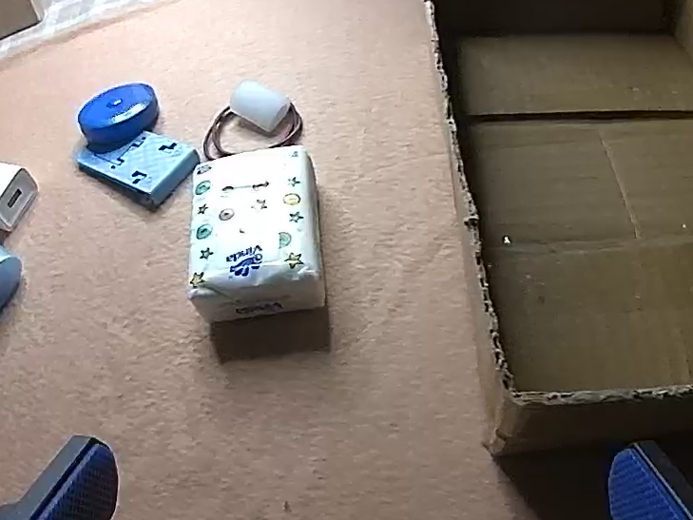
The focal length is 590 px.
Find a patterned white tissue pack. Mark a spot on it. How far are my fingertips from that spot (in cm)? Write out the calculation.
Where the fingertips would meet: at (362, 431), depth ≈ 12.9 cm
Patterned white tissue pack: at (254, 229), depth ≈ 25.2 cm
Ahead = object depth - fingertip depth = 25.2 - 12.9 = 12.3 cm
Right of the fingertips ≈ -4.6 cm
Down from the fingertips ≈ -5.4 cm
Total distance = √(ahead² + right² + down²) = √(12.3² + (-4.6)² + (-5.4)²) = 14.2 cm
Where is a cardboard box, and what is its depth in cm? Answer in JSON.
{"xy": [677, 238], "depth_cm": 25.0}
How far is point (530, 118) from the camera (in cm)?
29.7
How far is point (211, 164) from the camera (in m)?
0.275
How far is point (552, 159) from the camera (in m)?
0.282
